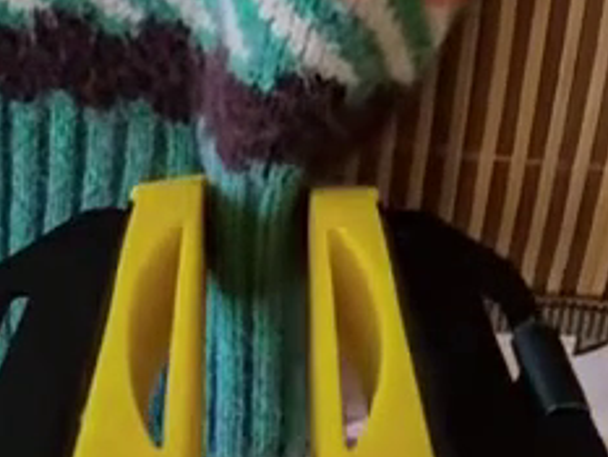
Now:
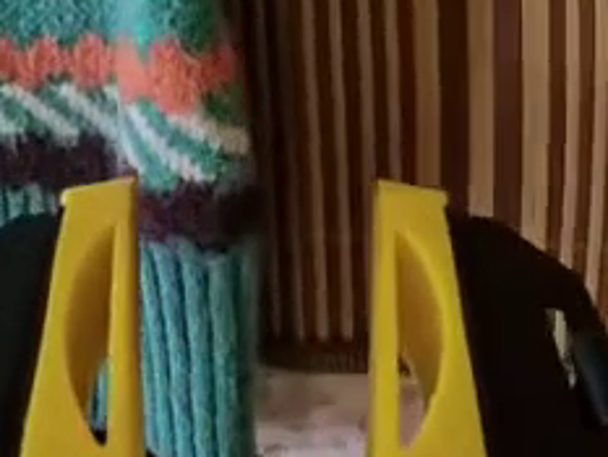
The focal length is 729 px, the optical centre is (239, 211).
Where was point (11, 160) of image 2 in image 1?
[25, 53]
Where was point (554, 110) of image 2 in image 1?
out of view
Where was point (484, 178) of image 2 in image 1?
out of view
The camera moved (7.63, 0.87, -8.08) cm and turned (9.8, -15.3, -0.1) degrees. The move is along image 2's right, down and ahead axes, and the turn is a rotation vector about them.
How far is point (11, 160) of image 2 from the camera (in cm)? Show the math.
In image 1: (25, 53)
Lens distortion: too large to triangulate
Depth by eye ~ 24.8 cm
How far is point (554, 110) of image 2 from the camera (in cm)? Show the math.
In image 1: out of view, so can't triangulate
Depth by eye ~ 18.6 cm
